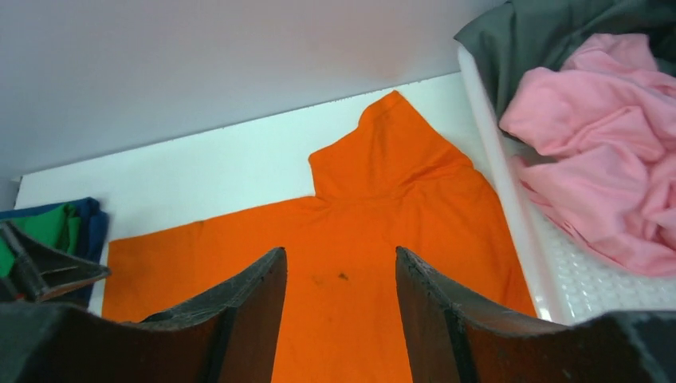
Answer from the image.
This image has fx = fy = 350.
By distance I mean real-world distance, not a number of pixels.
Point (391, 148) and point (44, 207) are 637 mm apart.
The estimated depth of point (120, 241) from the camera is 562 mm.
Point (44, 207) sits 622 mm from the camera.
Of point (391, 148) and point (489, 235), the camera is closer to point (489, 235).
